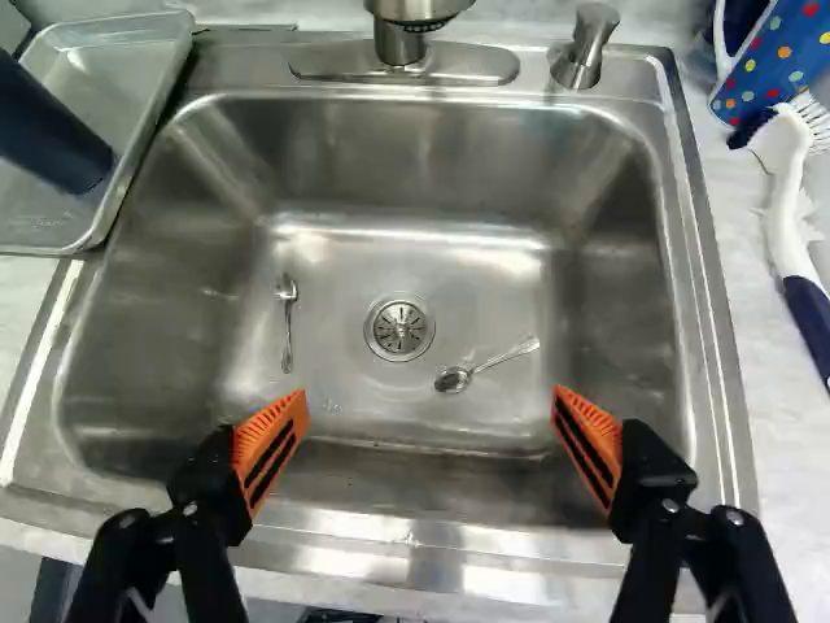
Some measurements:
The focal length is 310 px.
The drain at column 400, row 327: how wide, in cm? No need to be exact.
roughly 11 cm

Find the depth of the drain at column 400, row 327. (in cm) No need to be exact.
roughly 48 cm

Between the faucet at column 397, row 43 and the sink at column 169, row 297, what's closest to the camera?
the faucet

